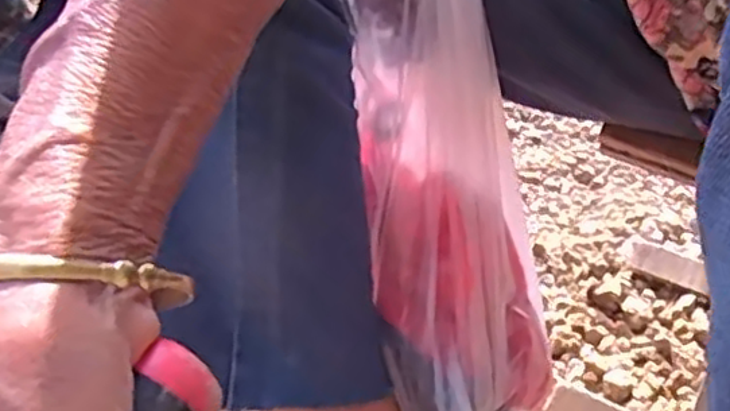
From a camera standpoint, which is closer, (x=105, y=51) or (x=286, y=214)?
(x=105, y=51)

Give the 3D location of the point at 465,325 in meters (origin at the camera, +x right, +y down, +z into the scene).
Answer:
(0.055, 0.063, 0.434)

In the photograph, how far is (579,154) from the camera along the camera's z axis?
37.46 inches

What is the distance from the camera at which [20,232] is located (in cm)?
19.9

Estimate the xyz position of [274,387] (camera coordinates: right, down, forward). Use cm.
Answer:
(-4.3, 9.0, 41.9)

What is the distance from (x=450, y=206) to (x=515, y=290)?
0.209ft

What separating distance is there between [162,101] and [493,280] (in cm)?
23.9

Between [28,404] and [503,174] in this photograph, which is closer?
[28,404]

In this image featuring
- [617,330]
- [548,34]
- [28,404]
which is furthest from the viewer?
[617,330]

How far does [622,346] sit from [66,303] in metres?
0.56

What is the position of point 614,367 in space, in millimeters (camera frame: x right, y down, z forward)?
(199, 128, 640)

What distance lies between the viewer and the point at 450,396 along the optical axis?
17.30 inches

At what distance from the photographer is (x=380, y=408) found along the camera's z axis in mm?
445

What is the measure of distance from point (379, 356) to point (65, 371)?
26.7 centimetres

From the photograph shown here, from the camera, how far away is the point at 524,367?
1.469 ft

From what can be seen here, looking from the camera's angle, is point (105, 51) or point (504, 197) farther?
point (504, 197)

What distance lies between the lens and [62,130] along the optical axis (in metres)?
0.21

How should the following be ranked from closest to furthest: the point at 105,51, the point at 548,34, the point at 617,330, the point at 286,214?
the point at 105,51 → the point at 286,214 → the point at 548,34 → the point at 617,330

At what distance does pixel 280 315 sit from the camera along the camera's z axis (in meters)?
0.41

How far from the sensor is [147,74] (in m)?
0.24

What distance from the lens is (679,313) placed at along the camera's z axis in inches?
27.57

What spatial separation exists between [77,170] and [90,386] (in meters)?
0.05

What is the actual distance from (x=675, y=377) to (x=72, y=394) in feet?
1.83
